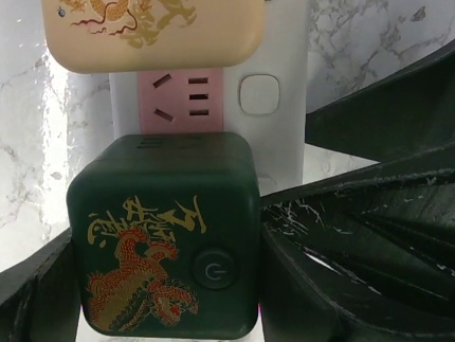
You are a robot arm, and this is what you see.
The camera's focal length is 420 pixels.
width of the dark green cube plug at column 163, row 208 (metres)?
Approximately 0.05 m.
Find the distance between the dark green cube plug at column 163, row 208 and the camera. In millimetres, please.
Approximately 116 mm.
